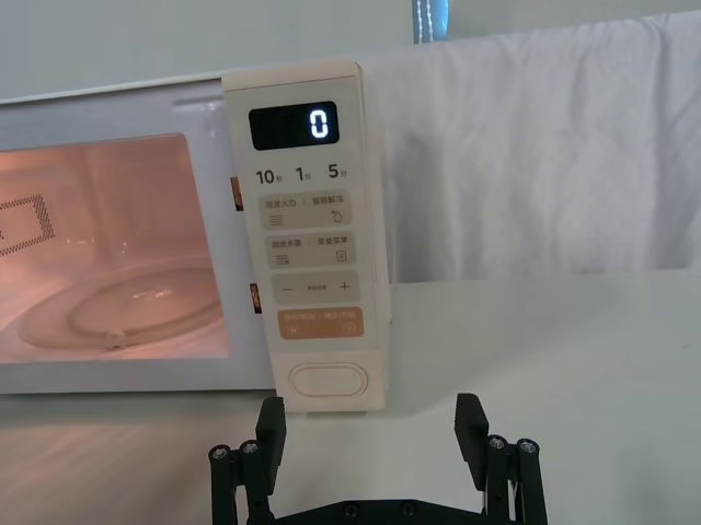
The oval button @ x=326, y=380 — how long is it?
around 5.8 centimetres
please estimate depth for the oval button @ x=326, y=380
Estimated at 31.3 centimetres.
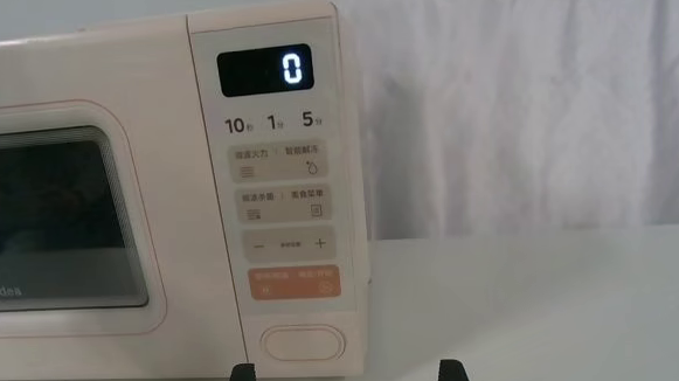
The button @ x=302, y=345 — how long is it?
around 5.8 centimetres
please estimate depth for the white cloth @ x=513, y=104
Estimated at 59.1 centimetres.
